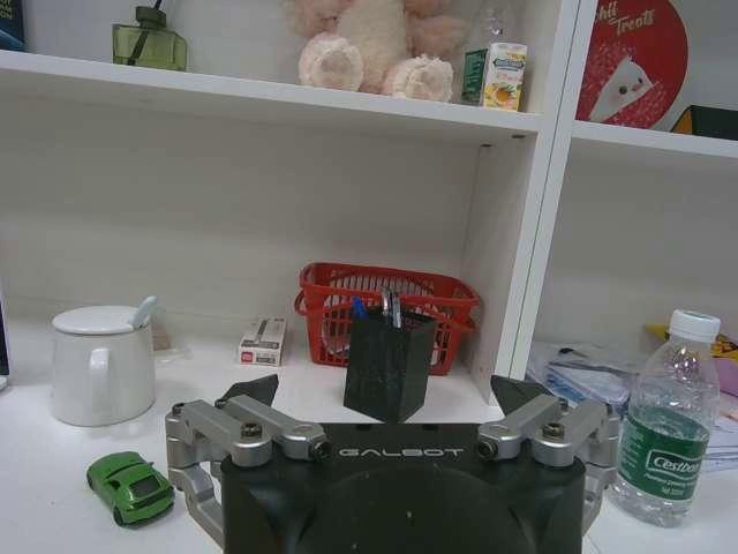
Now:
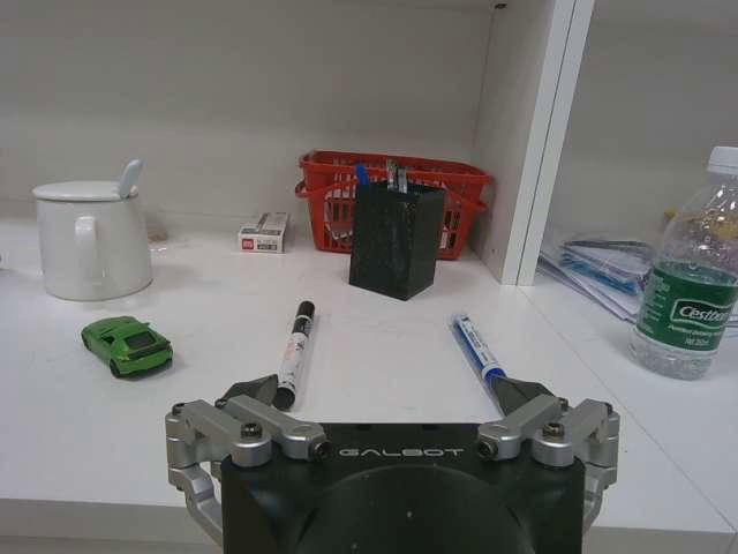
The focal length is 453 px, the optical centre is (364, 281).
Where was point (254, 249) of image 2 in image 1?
[253, 362]
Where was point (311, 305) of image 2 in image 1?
hidden
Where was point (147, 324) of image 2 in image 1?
[151, 464]
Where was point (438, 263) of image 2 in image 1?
[429, 380]
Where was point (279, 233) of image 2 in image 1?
[277, 346]
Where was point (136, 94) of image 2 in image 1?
[151, 205]
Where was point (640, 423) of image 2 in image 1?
out of view
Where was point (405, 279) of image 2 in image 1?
[397, 404]
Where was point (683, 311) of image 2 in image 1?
[656, 461]
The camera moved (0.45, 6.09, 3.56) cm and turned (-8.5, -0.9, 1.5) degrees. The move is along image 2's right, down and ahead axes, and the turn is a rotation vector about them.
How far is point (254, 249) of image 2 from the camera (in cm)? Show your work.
Same point in image 1: (253, 362)
Lens distortion: small
Corrected for the turn = (253, 362) rotated by (8.5, 0.9, -1.5) degrees = (263, 297)
Parallax in y = 297 - 249 = 48 px
Pixels from centre = 297 - 281 = 16 px
Depth = (focal length * move down - pixels from centre * move ahead) / parallax = (453 * 6.09 - 16 * 3.56) / 48 = (2758.77 - 56.96) / 48 = 2701.81 / 48 = 56.3 cm
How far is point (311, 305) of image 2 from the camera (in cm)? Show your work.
Same point in image 1: hidden, so can't triangulate
Estimated depth ≈ 40.3 cm
